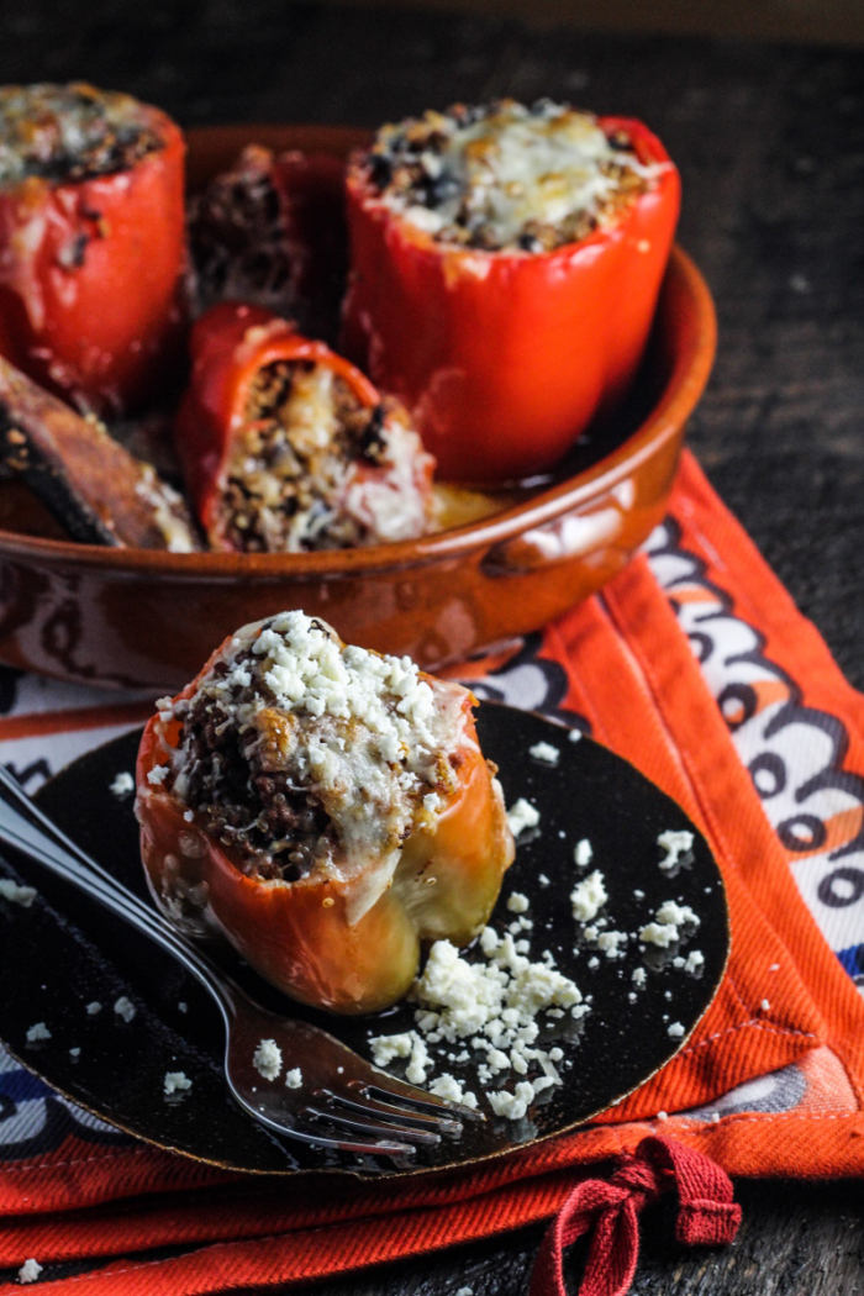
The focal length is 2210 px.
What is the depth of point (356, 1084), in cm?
47.1
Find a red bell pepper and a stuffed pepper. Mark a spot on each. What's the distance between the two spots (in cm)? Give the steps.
Red bell pepper: at (326, 899), depth: about 46.8 cm
Stuffed pepper: at (320, 814), depth: about 47.5 cm
Gap in the image plane: about 1.7 cm
Depth gap = 47.5 - 46.8 = 0.7 cm
Distance = sqrt(gap in the image plane^2 + depth gap^2) = sqrt(1.7^2 + 0.7^2) = 1.8 cm
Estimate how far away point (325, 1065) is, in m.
0.476
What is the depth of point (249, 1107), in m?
0.465
